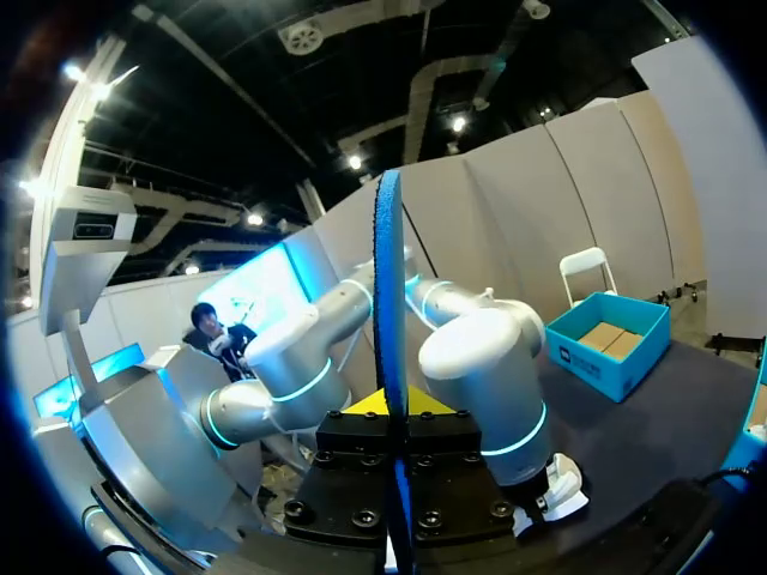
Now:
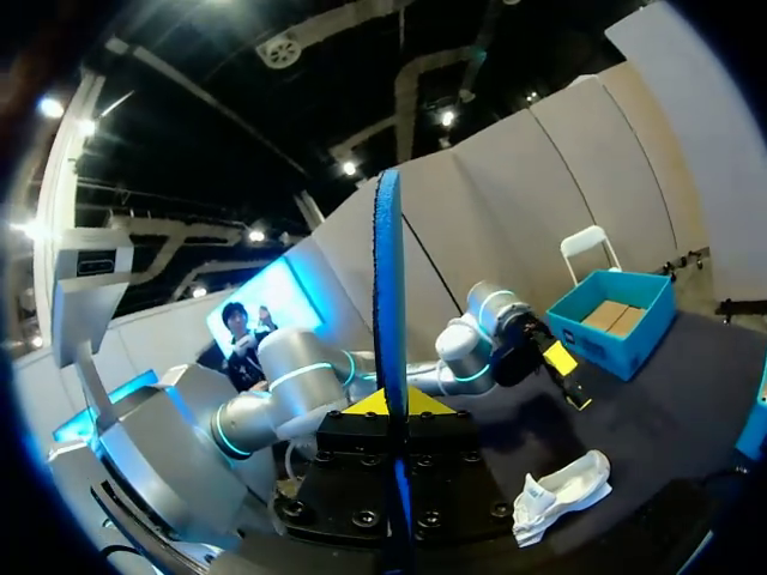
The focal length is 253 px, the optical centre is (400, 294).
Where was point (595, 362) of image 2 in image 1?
[587, 381]
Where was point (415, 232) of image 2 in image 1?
[418, 235]
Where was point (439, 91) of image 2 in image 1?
[453, 96]
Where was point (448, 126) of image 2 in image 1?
[459, 132]
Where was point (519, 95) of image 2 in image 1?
[532, 109]
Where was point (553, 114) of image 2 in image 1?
[567, 132]
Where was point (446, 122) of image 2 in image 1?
[457, 128]
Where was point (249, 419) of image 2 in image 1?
[241, 409]
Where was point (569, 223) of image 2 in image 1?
[571, 242]
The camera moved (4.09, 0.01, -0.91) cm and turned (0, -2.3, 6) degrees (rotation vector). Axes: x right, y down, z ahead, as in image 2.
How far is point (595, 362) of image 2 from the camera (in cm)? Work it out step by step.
Match in image 1: (587, 381)
Lens distortion: too large to triangulate
Estimated depth ≈ 55.9 cm
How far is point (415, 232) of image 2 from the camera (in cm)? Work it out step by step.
Match in image 1: (418, 235)
Lens distortion: small
Without the rotation = (418, 235) rotated by (0, 2.3, -6) degrees = (422, 233)
Parallax in x = 422 - 415 = 7 px, too small to triangulate
Estimated depth ≈ 167.4 cm
